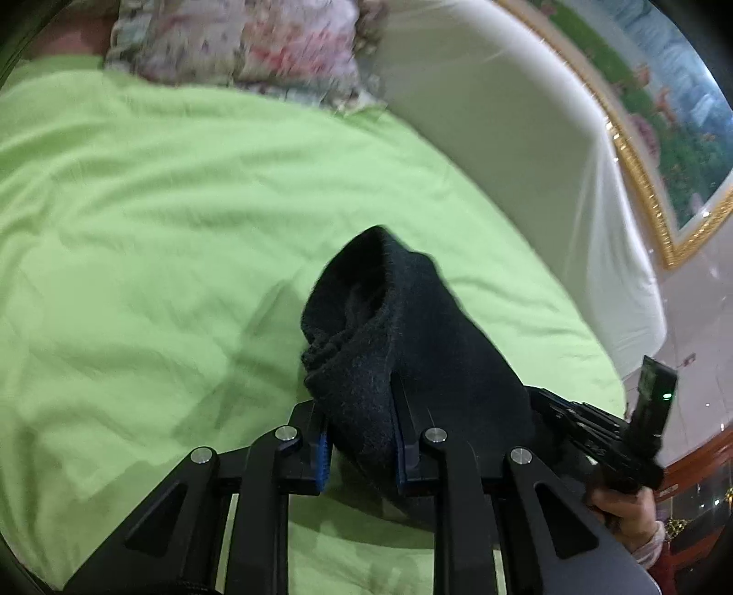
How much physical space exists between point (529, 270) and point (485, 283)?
0.142 meters

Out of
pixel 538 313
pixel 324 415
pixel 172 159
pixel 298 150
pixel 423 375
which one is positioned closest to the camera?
pixel 324 415

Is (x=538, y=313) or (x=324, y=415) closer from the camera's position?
(x=324, y=415)

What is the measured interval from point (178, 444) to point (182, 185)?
190 millimetres

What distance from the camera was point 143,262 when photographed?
0.132 m

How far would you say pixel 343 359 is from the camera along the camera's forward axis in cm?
9.5

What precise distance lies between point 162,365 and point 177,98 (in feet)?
1.024

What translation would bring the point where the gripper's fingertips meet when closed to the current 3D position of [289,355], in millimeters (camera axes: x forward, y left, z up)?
(36, 44, 5)

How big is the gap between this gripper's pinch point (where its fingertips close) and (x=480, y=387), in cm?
6.8

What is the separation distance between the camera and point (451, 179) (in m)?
0.500

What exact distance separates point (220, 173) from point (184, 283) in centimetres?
12.0

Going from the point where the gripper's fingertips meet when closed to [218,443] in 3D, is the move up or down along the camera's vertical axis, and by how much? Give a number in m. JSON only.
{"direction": "down", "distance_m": 0.034}

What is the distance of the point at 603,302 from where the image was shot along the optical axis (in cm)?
61.6

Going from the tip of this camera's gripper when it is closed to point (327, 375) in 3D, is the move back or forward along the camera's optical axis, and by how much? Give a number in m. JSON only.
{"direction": "back", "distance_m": 0.039}

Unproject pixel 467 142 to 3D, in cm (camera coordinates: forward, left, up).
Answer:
(47.4, -21.1, 33.2)

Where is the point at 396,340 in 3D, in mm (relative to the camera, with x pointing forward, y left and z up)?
(105, -13, -13)

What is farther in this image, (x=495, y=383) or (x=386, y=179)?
(x=386, y=179)

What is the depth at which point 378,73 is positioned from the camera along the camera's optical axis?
469mm

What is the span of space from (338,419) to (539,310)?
0.436 m

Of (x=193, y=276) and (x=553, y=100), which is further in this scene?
(x=553, y=100)

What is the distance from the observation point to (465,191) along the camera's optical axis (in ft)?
1.630

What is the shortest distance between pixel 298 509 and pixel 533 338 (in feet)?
1.263

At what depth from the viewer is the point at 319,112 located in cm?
36.6

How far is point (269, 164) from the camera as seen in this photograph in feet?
0.810

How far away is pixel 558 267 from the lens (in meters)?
0.551

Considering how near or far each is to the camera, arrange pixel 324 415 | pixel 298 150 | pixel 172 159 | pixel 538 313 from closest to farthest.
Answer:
pixel 324 415 < pixel 172 159 < pixel 298 150 < pixel 538 313

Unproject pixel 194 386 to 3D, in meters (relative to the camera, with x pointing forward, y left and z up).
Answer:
(0.122, 0.086, -0.041)
